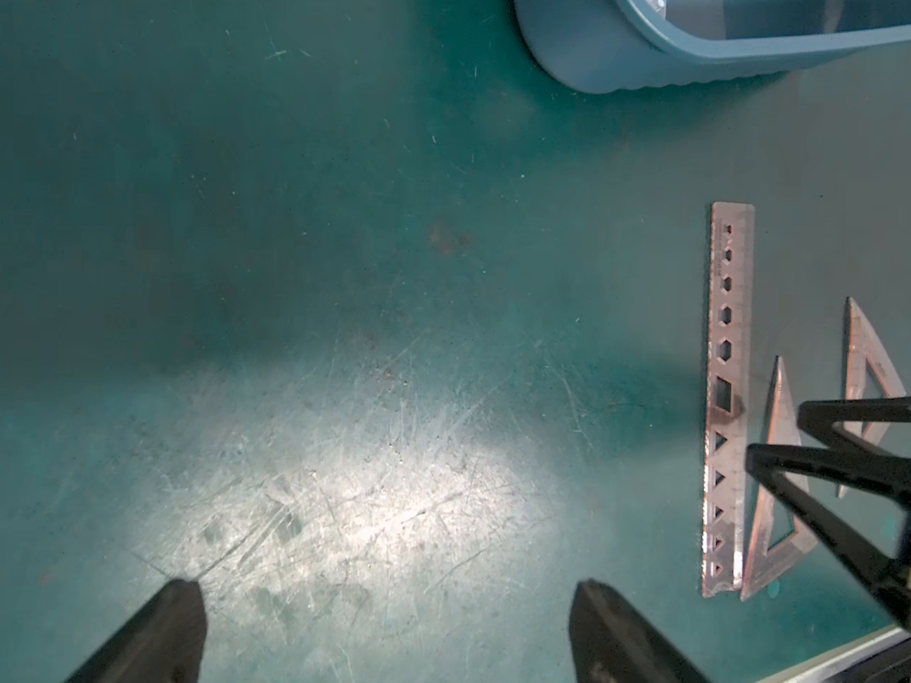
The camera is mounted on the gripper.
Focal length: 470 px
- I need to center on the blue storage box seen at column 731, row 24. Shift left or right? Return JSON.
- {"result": "right"}
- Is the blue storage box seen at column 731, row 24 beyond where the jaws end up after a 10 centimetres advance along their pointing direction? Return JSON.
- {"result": true}
